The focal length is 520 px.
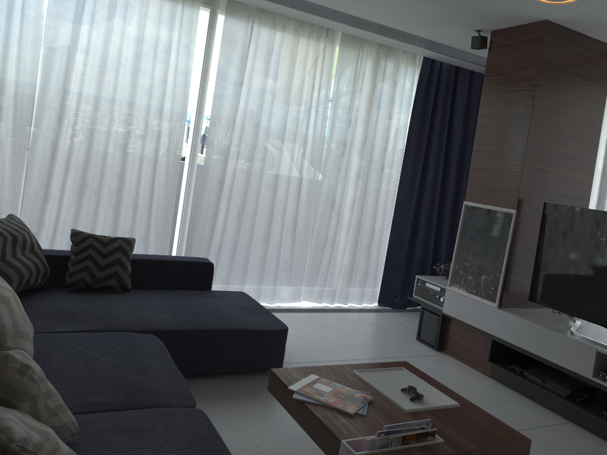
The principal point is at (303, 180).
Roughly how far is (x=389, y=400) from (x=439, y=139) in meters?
3.62

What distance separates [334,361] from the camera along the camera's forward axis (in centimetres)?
360

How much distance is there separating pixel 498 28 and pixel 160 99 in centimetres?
268

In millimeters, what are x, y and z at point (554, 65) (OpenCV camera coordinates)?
(1786, -821, 3724)

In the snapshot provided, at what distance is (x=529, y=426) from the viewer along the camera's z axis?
302 centimetres

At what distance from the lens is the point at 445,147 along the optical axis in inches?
219

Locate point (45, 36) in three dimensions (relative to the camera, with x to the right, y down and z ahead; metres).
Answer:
(-1.86, -1.04, 3.78)

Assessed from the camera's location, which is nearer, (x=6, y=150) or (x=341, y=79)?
(x=6, y=150)

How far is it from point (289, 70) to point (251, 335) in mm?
2407

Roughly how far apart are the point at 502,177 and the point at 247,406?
93.7 inches

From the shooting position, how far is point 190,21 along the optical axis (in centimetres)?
423

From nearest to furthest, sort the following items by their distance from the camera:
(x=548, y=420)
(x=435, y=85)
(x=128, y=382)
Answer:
(x=128, y=382) → (x=548, y=420) → (x=435, y=85)

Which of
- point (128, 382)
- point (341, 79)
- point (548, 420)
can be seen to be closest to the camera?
point (128, 382)

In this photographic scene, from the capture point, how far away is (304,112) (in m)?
4.74

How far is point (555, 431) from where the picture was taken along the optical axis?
300 cm

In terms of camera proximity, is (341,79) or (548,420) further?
(341,79)

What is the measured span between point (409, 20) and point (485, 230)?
5.66ft

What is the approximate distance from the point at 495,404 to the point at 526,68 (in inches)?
90.1

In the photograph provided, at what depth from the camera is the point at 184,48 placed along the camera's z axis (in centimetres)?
425

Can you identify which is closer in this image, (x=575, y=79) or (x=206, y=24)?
(x=575, y=79)

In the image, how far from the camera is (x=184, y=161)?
14.5 ft

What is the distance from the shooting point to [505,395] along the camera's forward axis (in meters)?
3.43

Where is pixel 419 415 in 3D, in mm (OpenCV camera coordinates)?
(480, 973, 2168)
